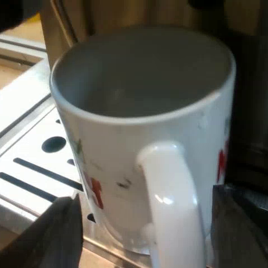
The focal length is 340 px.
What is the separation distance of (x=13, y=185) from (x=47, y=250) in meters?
0.166

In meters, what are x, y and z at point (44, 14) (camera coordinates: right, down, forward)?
(-0.068, -0.091, 0.265)

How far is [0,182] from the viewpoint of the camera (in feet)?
0.799

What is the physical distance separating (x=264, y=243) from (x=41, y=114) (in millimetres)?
244

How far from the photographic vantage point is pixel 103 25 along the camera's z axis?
0.789 feet

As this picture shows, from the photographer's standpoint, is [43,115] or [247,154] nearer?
[247,154]

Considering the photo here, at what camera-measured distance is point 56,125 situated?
284mm

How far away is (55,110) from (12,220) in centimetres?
11.1

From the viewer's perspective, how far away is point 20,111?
1.023 ft

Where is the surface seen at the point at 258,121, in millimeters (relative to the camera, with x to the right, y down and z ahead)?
(85, -9, 233)

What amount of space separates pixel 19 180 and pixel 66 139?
48 millimetres

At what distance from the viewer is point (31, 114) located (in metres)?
0.304

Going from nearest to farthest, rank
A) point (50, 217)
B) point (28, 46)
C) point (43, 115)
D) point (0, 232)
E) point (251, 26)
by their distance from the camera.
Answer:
point (50, 217) < point (251, 26) < point (0, 232) < point (43, 115) < point (28, 46)

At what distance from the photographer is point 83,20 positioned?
0.247m

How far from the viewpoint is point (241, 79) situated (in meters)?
0.217

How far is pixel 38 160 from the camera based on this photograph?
0.255 metres

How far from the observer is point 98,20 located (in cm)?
24.0

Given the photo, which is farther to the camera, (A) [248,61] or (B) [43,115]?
(B) [43,115]

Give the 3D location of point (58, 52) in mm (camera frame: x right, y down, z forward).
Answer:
(-61, -67, 283)

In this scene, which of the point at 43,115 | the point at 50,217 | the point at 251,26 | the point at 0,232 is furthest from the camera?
the point at 43,115

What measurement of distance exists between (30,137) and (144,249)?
13.9cm

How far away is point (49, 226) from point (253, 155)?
0.188 m

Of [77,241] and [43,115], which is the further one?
[43,115]
